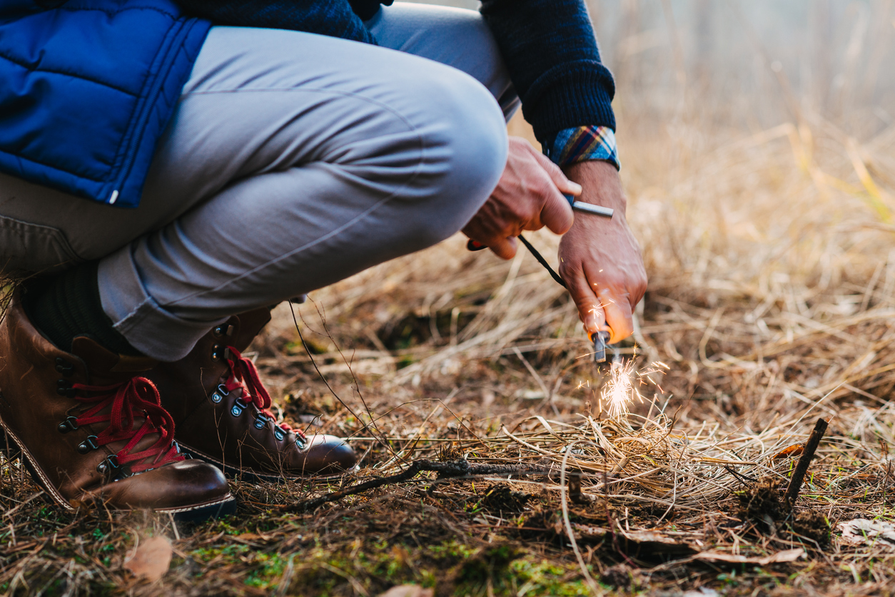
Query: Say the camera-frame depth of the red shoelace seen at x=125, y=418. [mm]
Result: about 800 mm
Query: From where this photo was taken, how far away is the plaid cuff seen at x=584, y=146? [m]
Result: about 0.897 m
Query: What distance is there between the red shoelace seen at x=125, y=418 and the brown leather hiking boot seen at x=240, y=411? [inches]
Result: about 5.2 in
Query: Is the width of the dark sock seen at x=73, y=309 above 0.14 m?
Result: no
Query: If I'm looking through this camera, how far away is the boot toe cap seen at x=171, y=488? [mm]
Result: about 752 mm
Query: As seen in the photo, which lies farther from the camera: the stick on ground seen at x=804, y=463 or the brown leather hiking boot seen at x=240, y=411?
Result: the brown leather hiking boot
